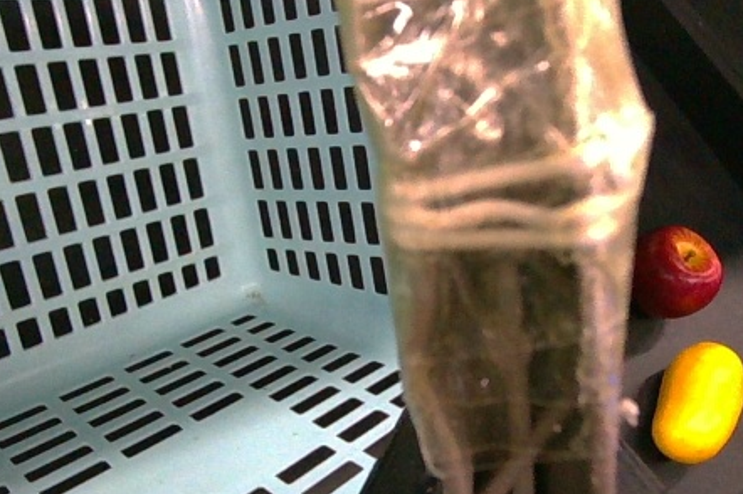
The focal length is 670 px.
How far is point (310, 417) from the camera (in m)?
0.276
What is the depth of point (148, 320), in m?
0.333
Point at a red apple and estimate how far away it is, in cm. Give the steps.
Pixel: (678, 271)
Endpoints: (678, 225), (678, 318)
Apparent size = 318 − 225 = 93 px
Actual size ≈ 8.2 cm
Distance = focal length × actual size ÷ apparent size = 670 × 8.2 ÷ 93 = 59.1 cm
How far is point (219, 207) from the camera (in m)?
0.347
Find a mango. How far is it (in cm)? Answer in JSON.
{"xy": [698, 402], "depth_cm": 52.5}
